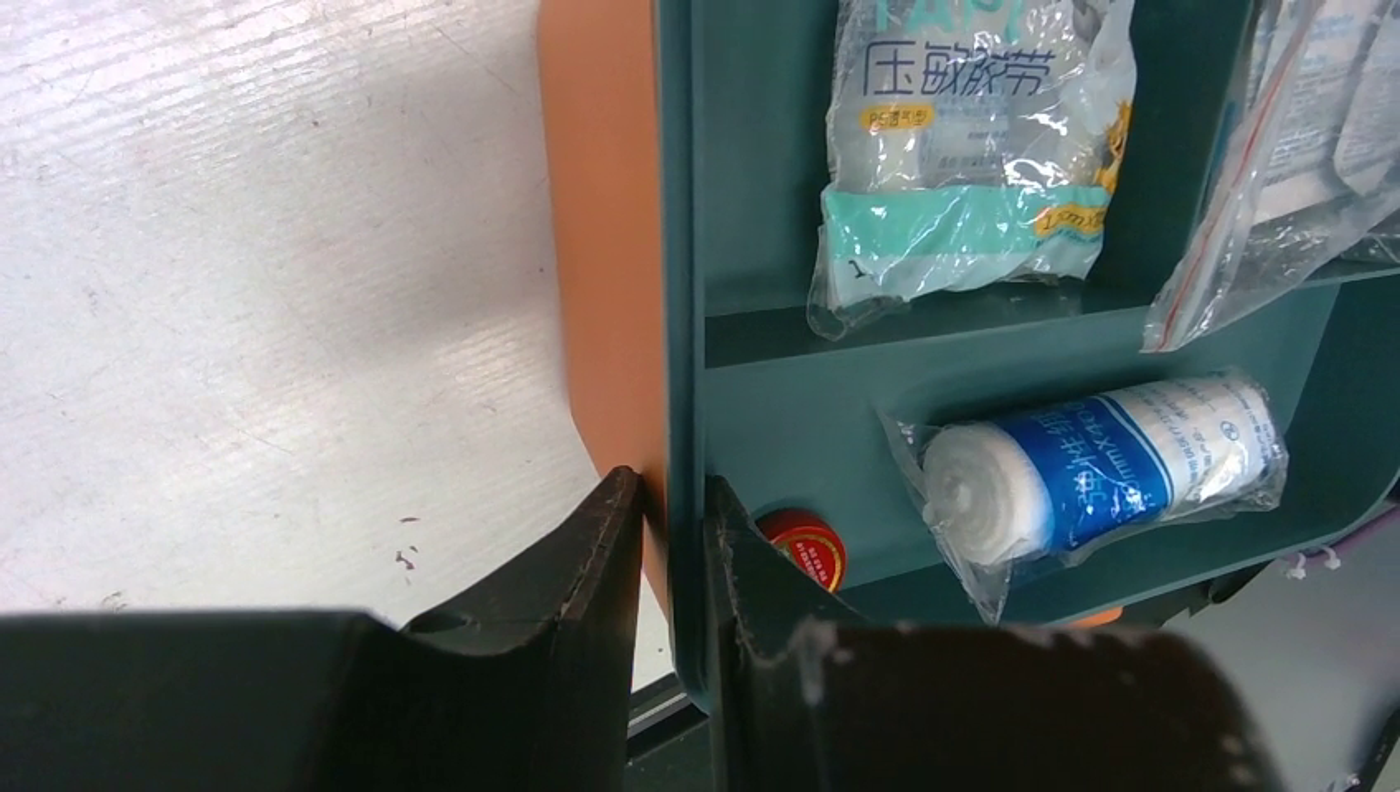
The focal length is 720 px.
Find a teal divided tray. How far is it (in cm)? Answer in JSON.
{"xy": [780, 395], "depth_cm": 15.3}
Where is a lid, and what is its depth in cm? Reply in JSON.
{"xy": [794, 528], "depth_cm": 16.0}
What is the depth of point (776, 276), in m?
0.150
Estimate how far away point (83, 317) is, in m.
0.185
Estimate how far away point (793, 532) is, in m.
0.160
